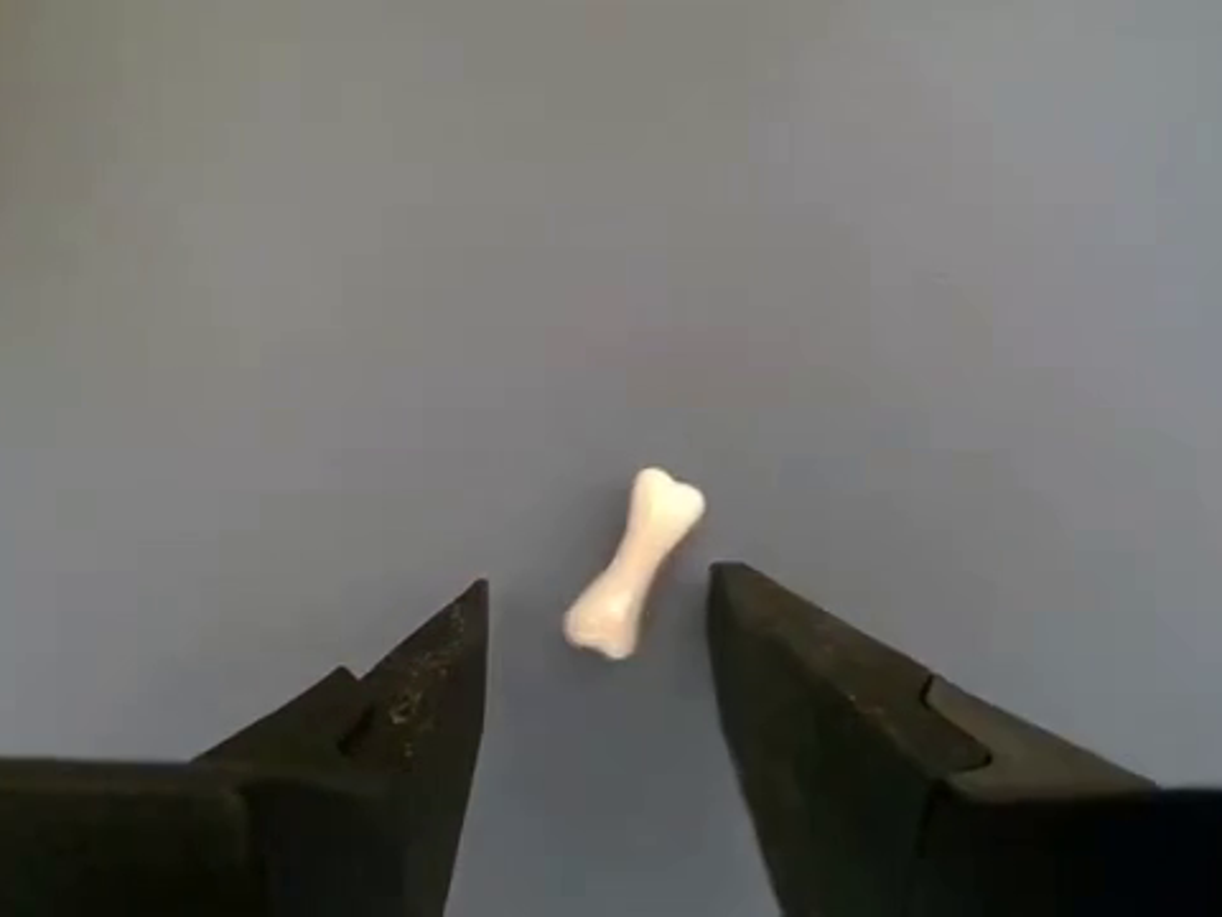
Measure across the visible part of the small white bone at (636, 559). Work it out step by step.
True span ≈ 2.5 cm
Opposite edges: (591, 651), (676, 480)
Span in the image = √((676 − 591)² + (651 − 480)²) = 191 px
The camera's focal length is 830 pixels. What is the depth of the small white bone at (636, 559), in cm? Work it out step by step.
Distance from the camera = focal length × true span ÷ span in the image = 830 × 2.5 ÷ 191 = 10.9 cm
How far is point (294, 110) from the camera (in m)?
0.12
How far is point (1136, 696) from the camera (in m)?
0.10
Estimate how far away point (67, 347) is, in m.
0.12
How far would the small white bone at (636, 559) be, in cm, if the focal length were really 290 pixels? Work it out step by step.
Distance from the camera = focal length × true span ÷ span in the image = 290 × 2.5 ÷ 191 = 3.8 cm
